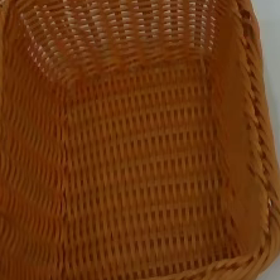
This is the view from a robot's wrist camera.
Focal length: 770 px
<question>Kindly provide the distance between the brown basket at (121, 152) and pixel (179, 112).</question>
<answer>~55 mm</answer>
<question>I'd like the distance from the camera to the brown basket at (121, 152).</question>
<answer>~590 mm</answer>
<question>Distance of pixel (241, 45) from the lens?</question>
<answer>~540 mm</answer>
<question>What's the depth to pixel (242, 24)?</question>
<answer>~551 mm</answer>
<question>Tell me the distance from the viewpoint to pixel (246, 23).</question>
<answer>~551 mm</answer>
<question>From this vantage point, how far off is pixel (240, 272)?</question>
<answer>~434 mm</answer>
<question>what is distance of pixel (265, 279) to the camera</question>
<answer>~502 mm</answer>
<question>Estimate the true distance between pixel (265, 279) and pixel (246, 23).</question>
<answer>~183 mm</answer>
